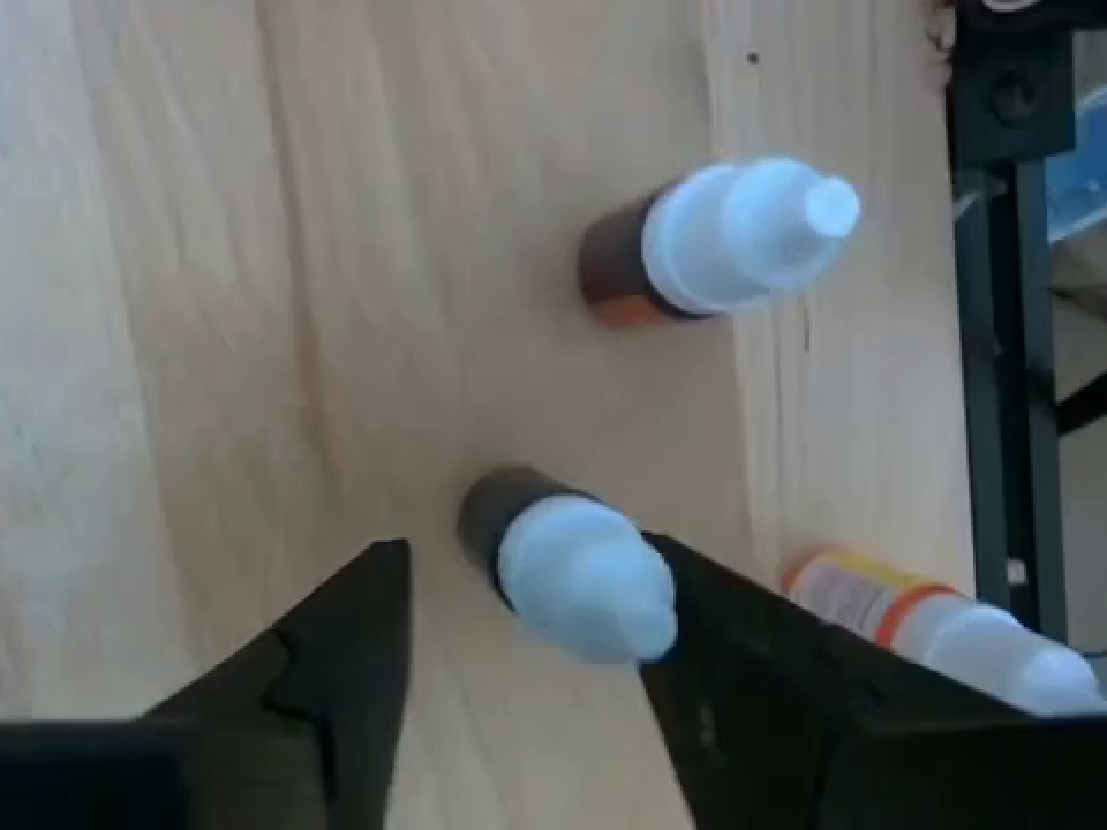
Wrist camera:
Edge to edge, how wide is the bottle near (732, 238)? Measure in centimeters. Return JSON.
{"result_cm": 1.6}
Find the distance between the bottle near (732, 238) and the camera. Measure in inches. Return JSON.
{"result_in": 3.1}
